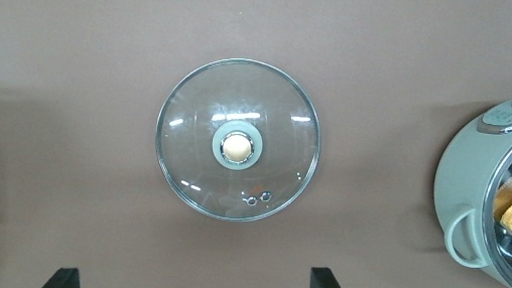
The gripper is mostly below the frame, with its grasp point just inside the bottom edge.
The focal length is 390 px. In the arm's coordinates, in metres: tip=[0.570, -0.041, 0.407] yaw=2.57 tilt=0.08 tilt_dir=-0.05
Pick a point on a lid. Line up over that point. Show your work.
Lid: pixel (239, 137)
Going straight down, the gripper lands at: (231, 140)
Error right in the picture ~ 0.010 m
Error up in the picture ~ 0.004 m
Picture right, in the arm's axes = (cos(yaw), sin(yaw)) = (cos(2.57), sin(2.57)) = (-0.841, 0.541)
Picture up, in the arm's axes = (-sin(yaw), cos(yaw)) = (-0.541, -0.841)
Move = error right * picture right + error up * picture up = 0.010 * (-0.841, 0.541) + 0.004 * (-0.541, -0.841) = (-0.011, 0.002) m
New position = tip + move = (0.570, -0.041) + (-0.011, 0.002) = (0.559, -0.039) m
Length of the move = sqrt((-0.011)**2 + 0.002**2) = 0.011 m
Already lined up (within 0.02 m)? 0.011 < 0.02, so yes
